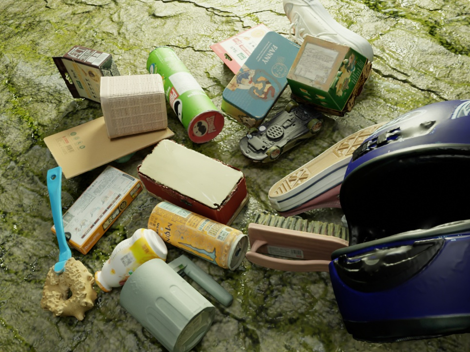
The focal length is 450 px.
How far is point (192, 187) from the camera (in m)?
0.678
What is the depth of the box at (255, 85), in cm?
81.1
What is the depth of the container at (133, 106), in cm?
81.9
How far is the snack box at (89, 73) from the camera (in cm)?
91.1
